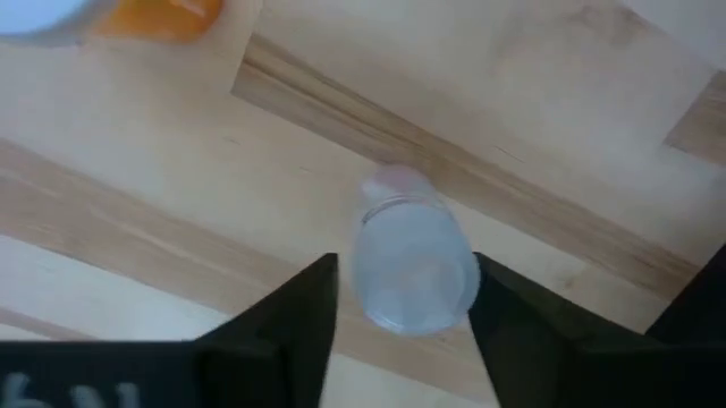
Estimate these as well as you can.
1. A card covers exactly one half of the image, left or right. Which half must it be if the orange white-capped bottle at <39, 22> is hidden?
Left
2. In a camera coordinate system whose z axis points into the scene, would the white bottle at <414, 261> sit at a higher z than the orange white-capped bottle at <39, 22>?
Yes
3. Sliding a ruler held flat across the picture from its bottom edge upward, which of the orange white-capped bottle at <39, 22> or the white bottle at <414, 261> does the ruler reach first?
The white bottle
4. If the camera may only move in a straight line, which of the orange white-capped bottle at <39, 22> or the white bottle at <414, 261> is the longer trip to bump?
The white bottle
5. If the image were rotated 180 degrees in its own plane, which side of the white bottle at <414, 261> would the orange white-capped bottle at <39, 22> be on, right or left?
Right
